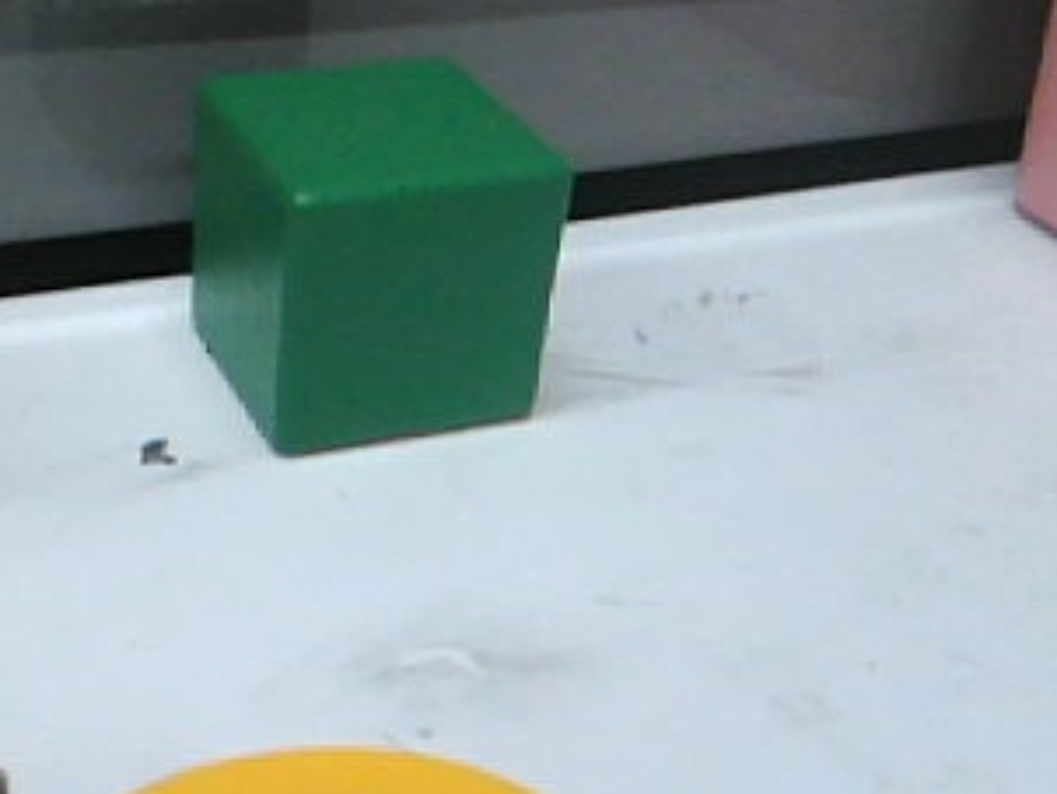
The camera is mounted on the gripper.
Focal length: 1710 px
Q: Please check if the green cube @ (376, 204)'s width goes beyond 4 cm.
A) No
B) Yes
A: B)
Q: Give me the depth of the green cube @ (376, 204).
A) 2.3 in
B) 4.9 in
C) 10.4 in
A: C)
